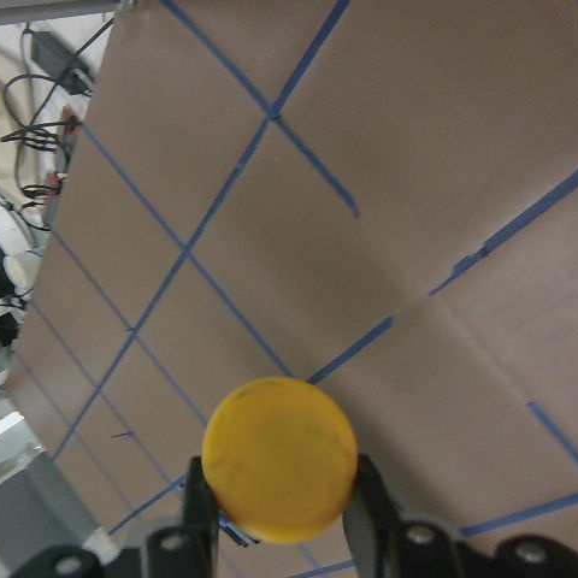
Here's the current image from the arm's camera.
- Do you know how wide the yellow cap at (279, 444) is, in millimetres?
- 41 mm
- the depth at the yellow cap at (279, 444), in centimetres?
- 14.4 cm
